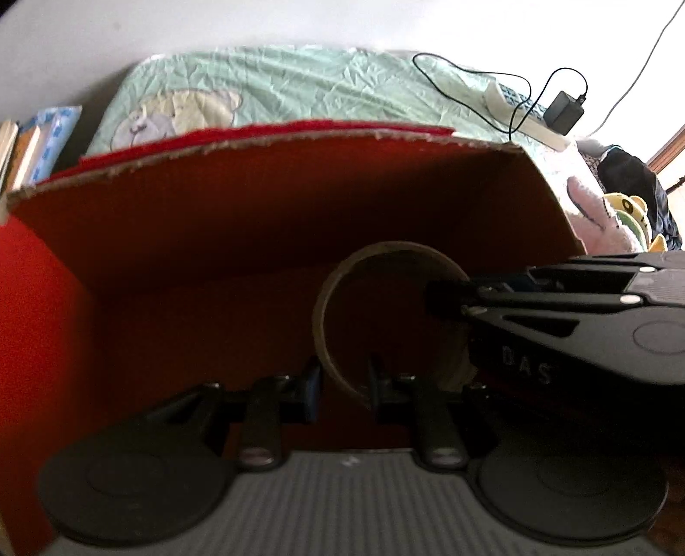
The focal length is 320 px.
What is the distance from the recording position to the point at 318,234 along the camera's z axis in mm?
200

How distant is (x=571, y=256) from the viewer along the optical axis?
141mm

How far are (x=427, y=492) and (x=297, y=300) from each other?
0.186m

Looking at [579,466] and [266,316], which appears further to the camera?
[266,316]

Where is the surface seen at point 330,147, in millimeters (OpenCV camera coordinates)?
(-6, -58, 135)

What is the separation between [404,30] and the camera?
0.402 meters

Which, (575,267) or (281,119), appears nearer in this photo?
(575,267)

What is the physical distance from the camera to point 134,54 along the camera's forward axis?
0.319m

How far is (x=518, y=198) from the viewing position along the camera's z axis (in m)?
0.172

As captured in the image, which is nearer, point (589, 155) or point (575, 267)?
point (575, 267)

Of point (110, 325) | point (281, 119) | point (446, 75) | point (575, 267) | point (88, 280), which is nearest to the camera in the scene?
point (575, 267)

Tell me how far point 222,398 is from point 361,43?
53.4cm

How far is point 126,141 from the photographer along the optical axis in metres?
0.261

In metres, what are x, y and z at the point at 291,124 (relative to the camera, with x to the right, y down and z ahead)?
(-0.023, -0.066, 0.127)

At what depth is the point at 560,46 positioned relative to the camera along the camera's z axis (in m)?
0.414

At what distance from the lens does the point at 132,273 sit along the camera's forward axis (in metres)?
0.177

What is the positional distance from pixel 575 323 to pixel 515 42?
0.636 m

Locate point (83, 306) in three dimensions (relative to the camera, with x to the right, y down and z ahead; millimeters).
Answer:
(-173, 18, 162)

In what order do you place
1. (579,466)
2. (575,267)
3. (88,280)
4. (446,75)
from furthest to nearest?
1. (446,75)
2. (88,280)
3. (575,267)
4. (579,466)

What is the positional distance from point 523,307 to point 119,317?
244 millimetres

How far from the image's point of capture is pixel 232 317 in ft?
0.693

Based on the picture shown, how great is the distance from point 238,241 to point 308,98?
0.243 meters

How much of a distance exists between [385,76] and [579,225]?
13.68 inches
